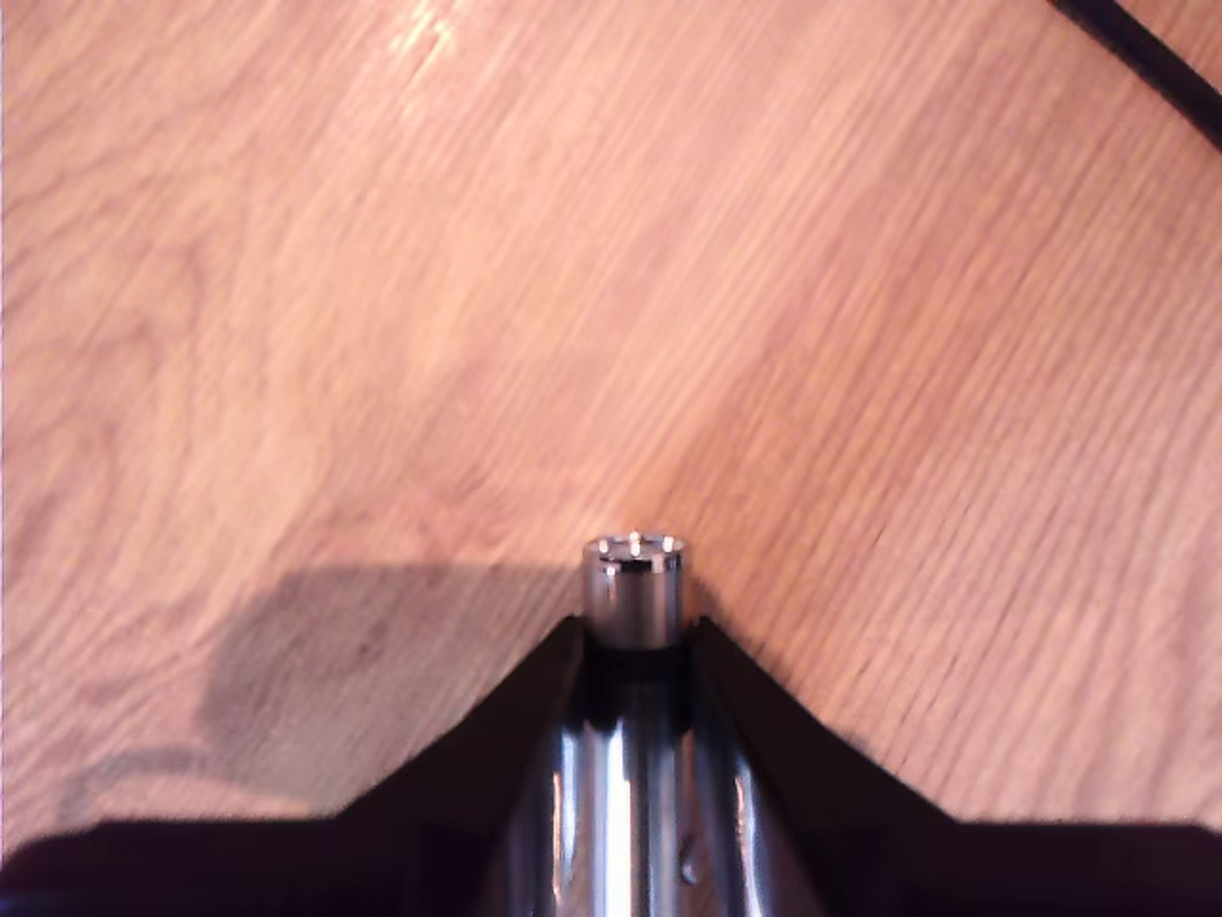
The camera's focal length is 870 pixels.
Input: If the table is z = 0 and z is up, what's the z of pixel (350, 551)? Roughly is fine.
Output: 0.00 metres.
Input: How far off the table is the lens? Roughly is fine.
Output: 0.14 metres.
